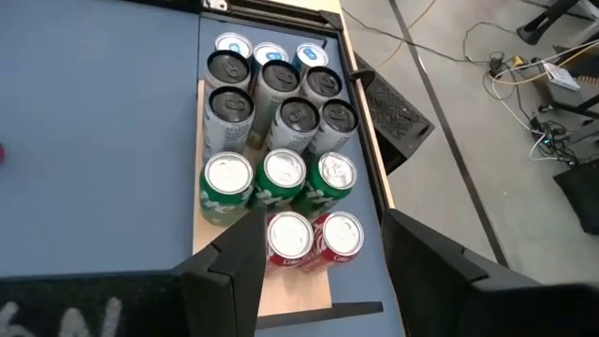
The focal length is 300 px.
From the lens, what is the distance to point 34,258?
389mm

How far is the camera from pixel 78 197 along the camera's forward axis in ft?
1.43

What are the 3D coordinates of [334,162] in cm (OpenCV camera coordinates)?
(4.2, -1.1, 40.8)

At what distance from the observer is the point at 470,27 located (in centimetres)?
286.9

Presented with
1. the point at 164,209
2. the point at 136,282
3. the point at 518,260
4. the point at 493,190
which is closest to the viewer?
the point at 136,282

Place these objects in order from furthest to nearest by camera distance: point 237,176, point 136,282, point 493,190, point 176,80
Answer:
point 493,190, point 176,80, point 237,176, point 136,282

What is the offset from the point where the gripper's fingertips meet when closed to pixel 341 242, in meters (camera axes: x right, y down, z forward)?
(0.035, 0.068, 0.255)

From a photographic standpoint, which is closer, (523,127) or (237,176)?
(237,176)

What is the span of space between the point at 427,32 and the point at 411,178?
60.84 inches

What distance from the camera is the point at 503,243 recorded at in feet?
5.69

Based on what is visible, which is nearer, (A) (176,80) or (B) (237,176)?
(B) (237,176)

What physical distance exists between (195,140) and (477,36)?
3182 millimetres

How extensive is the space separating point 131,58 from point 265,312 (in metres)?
0.51

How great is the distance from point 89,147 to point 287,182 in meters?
0.34

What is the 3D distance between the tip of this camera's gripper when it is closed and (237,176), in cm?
26.4

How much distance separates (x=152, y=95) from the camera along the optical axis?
54.9 cm

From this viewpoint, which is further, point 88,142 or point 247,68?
point 88,142

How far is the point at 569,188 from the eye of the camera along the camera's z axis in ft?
6.79

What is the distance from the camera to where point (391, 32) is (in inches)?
95.06

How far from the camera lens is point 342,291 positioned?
0.49 metres

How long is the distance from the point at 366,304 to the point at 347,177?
158 mm

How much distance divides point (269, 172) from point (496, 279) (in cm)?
32.4

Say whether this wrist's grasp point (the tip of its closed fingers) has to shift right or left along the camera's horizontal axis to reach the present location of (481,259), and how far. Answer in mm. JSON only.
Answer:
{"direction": "right", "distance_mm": 29}

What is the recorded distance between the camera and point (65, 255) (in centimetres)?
40.2

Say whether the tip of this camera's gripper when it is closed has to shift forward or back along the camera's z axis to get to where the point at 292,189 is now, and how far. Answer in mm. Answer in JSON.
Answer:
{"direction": "forward", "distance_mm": 270}

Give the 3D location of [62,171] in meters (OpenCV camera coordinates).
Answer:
(-0.357, 0.002, 0.445)

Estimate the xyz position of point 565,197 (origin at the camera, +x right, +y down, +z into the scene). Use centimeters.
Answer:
(184.6, 19.4, 211.5)
